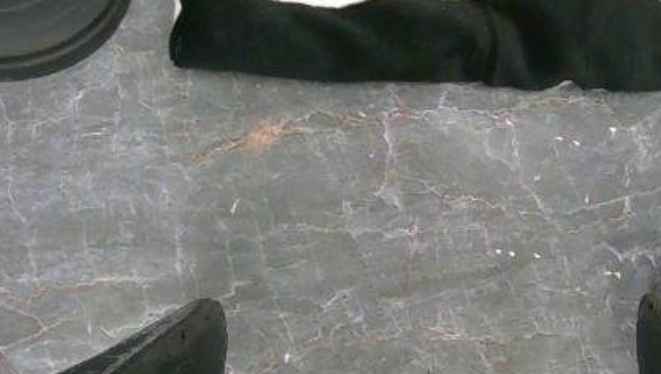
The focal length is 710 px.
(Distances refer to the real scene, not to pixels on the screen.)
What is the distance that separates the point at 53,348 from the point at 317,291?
0.357 ft

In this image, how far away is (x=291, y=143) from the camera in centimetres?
34.6

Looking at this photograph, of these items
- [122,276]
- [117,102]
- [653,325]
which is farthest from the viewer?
[117,102]

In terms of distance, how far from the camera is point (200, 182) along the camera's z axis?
1.089 feet

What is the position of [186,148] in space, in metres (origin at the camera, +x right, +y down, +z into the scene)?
(-0.064, -0.017, 0.336)

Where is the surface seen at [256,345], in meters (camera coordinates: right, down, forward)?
(-0.031, 0.069, 0.312)

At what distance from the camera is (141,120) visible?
33.7cm

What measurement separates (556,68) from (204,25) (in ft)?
0.582

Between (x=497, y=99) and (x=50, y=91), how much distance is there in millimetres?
215

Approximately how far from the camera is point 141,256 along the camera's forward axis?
31.7 centimetres

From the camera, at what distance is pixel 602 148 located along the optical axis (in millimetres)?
376

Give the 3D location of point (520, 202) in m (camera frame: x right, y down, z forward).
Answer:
(0.098, 0.008, 0.356)

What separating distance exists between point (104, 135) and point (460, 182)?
0.166 metres

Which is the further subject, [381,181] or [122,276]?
[381,181]

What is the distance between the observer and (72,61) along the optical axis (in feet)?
1.112

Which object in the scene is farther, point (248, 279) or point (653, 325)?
point (248, 279)

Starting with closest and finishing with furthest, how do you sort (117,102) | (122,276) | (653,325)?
(653,325)
(122,276)
(117,102)

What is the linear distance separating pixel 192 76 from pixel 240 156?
0.148 feet

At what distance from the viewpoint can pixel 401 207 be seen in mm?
344

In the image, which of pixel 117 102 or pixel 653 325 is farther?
pixel 117 102

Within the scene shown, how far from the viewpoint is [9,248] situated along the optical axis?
310 millimetres

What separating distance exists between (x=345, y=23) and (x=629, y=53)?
0.501 feet

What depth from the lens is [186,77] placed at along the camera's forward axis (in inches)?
13.69
